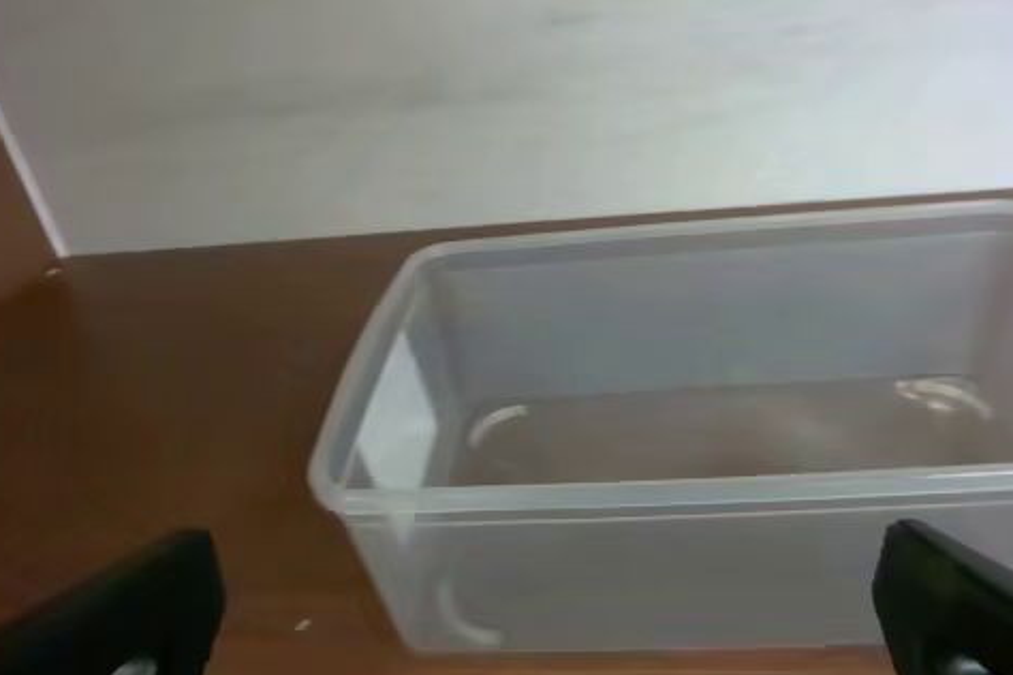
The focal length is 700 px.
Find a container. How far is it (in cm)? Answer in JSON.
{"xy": [652, 406], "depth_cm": 39.5}
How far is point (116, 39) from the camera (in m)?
0.590
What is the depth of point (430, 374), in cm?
35.2
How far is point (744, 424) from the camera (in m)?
0.375
